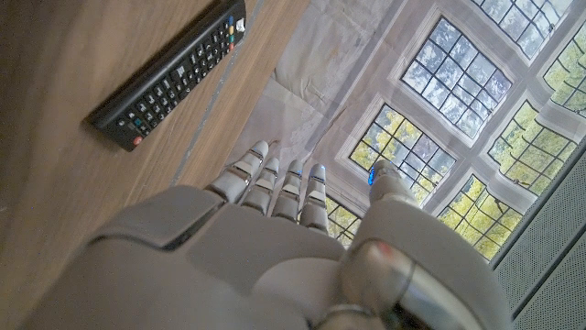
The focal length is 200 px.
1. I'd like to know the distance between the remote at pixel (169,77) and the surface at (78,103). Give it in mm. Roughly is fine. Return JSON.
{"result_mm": 59}
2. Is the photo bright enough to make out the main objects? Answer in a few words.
Yes, bright enough.
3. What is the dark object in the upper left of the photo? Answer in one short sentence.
It is a black remote control with many buttons.
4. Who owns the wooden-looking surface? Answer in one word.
Unknown
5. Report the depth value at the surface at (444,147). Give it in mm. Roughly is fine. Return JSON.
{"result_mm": 574}
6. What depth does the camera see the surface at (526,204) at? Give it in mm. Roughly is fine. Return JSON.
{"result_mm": 626}
